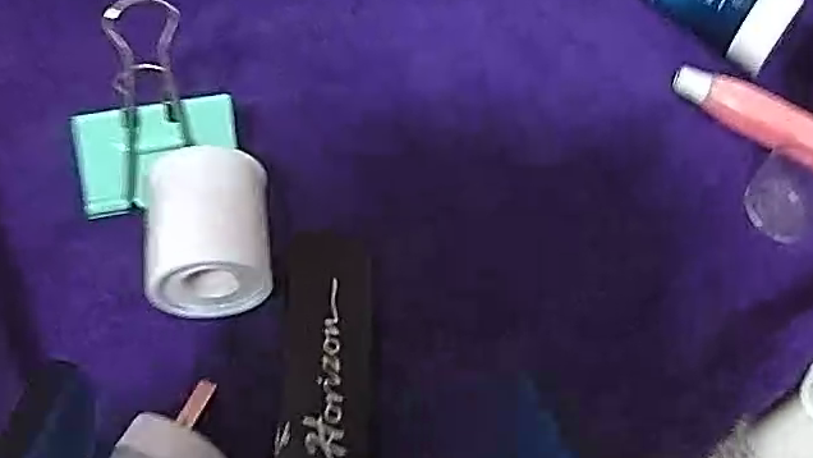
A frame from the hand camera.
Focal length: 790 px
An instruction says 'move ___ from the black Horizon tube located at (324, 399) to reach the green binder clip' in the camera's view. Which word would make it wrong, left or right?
right

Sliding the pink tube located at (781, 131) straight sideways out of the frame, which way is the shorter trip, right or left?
right

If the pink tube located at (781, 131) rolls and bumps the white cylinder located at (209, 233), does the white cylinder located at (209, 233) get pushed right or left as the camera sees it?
left

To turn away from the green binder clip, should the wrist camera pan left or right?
right

